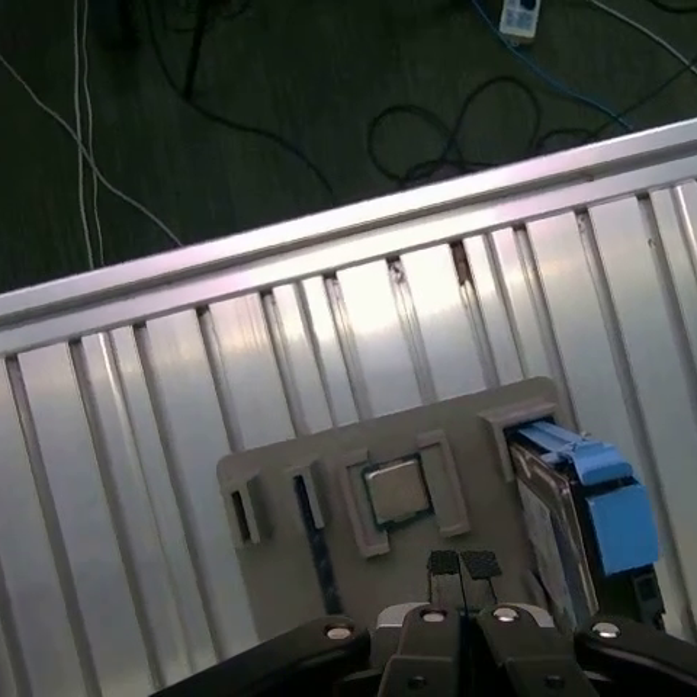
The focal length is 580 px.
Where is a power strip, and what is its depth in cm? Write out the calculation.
Location: (520, 35)
Endpoints: (500, 21), (537, 21)
Span in pixels = 537 − 500 = 37 px
True span ≈ 7.9 cm
Depth = focal length × true span ÷ span in pixels = 580 × 7.9 ÷ 37 = 123.8 cm
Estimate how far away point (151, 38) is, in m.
1.191
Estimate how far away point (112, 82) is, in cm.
119.2
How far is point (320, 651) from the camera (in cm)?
10.2
